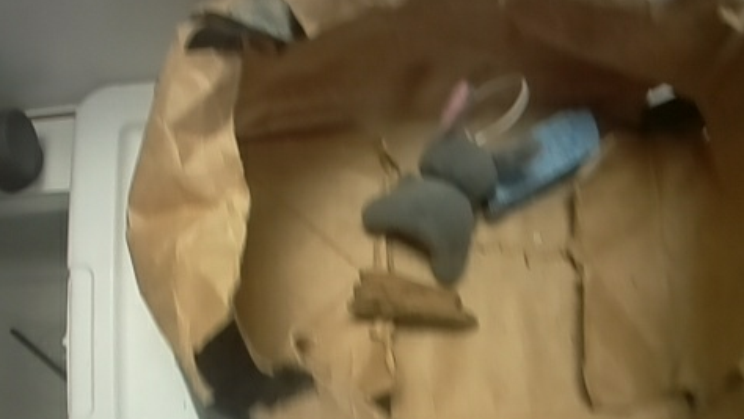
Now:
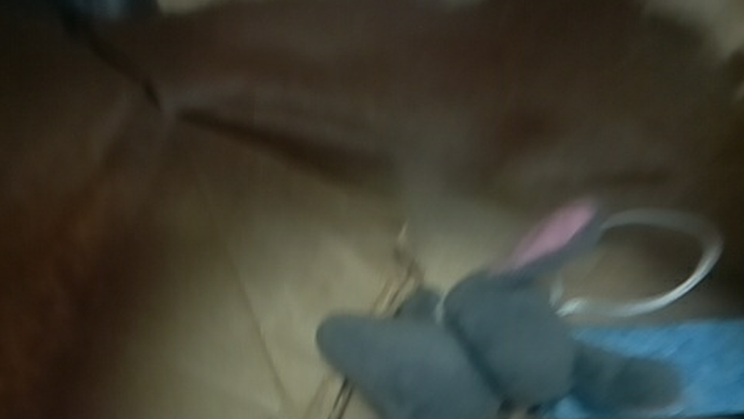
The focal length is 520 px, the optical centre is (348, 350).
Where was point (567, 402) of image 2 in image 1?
[498, 188]
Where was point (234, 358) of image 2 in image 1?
[317, 259]
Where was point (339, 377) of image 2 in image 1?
[383, 235]
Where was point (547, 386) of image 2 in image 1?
[487, 177]
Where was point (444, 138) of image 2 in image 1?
[385, 93]
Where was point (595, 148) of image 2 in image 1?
[458, 64]
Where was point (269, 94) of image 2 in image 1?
[283, 108]
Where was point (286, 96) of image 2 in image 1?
[293, 105]
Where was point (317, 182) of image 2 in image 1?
[322, 148]
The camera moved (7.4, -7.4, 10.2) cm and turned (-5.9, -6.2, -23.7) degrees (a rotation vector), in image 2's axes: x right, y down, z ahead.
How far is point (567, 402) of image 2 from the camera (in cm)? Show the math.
In image 1: (498, 188)
Lens distortion: small
Without the rotation = (498, 188) rotated by (5.9, 6.2, 23.7) degrees = (635, 213)
Parallax in y = 213 - 402 = -189 px
Pixels from centre = 213 - 350 = -137 px
Depth = (focal length * move down - pixels from centre * move ahead) / parallax = (520 * (-7.4) - (-137) * 10.2) / (-189) = (-3848 - (-1397.4)) / (-189) = -2450.6 / (-189) = 13.0 cm
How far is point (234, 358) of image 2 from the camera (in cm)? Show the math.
In image 1: (317, 259)
Lens distortion: small
Without the rotation = (317, 259) rotated by (5.9, 6.2, 23.7) degrees = (423, 210)
Parallax in x = 423 - 234 = 189 px
Pixels from centre = 423 - 348 = 75 px
Depth = (focal length * move right - pixels from centre * move ahead) / parallax = (520 * 7.4 - 75 * 10.2) / 189 = (3848 - 765) / 189 = 3083 / 189 = 16.3 cm
